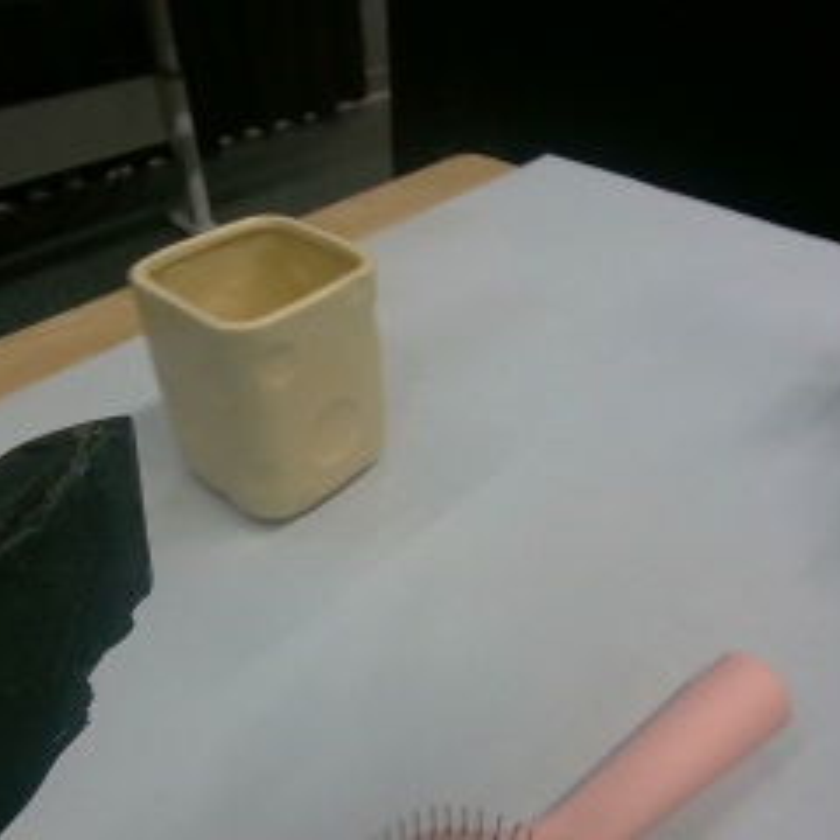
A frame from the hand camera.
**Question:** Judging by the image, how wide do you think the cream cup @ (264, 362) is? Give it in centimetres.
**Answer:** 9.7

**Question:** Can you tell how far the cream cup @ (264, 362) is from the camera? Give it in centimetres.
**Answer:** 29.0

